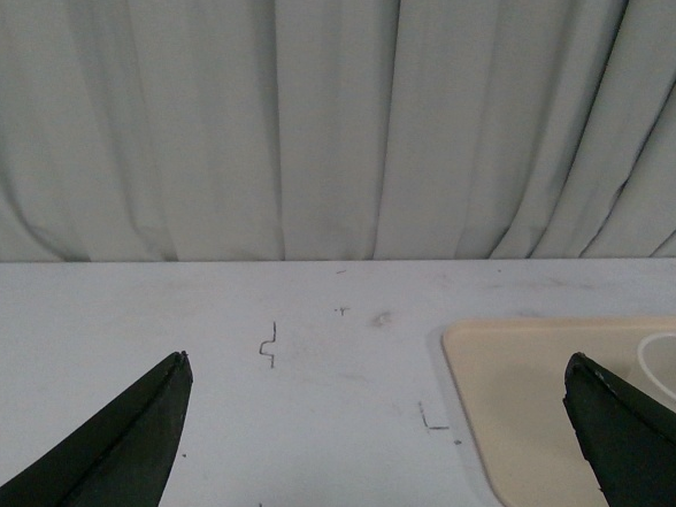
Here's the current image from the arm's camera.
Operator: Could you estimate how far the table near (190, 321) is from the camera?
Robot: About 508 millimetres
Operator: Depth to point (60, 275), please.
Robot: About 584 millimetres
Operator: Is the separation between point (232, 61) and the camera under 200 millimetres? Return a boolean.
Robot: False
